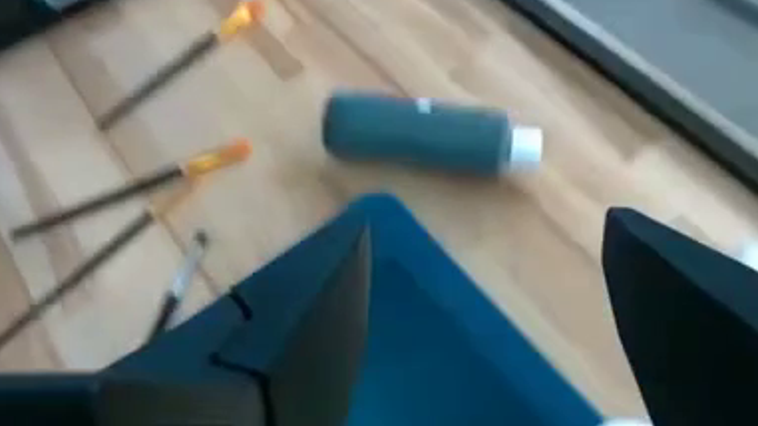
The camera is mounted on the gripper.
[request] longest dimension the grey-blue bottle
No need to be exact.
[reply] 16 cm
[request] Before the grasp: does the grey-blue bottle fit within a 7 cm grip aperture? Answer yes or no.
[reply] Yes
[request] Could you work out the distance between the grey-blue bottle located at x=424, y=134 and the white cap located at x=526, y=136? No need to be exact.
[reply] 7 cm
